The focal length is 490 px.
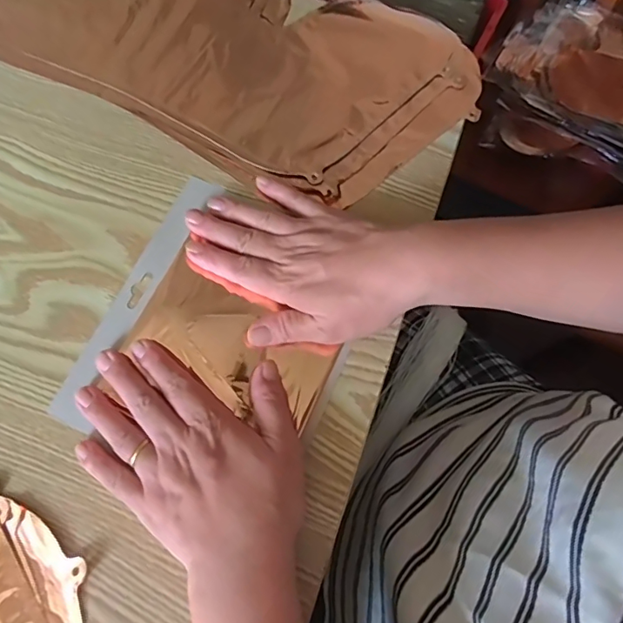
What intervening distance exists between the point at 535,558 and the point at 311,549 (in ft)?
0.408

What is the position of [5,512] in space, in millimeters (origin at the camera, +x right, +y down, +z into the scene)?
(-186, 121, 309)

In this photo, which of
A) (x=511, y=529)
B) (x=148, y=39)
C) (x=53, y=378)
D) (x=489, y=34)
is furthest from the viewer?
(x=489, y=34)

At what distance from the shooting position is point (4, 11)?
1.317 feet

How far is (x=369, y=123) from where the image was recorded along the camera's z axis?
1.276 feet

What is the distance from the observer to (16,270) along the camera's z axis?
0.349m

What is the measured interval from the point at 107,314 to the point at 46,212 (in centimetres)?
9.7

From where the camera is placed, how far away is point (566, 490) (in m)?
0.263

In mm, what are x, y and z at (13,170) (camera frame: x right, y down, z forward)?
(-232, -110, 369)

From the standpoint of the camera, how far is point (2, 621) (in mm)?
293

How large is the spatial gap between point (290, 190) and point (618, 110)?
1.943ft

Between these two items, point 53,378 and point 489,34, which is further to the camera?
point 489,34

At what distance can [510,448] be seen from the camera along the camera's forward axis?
0.355 meters

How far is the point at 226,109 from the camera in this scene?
38.7 centimetres

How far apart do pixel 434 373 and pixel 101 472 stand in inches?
13.50

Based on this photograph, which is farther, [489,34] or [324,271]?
[489,34]

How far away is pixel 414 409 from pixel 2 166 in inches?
17.10

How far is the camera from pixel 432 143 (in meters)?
0.385

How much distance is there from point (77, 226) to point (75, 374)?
0.360ft

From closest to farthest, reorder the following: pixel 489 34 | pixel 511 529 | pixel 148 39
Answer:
pixel 511 529
pixel 148 39
pixel 489 34

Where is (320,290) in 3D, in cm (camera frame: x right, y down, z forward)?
(0.6, -1.5, 31.4)

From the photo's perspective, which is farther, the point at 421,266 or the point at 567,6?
the point at 567,6

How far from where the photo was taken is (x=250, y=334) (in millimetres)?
325
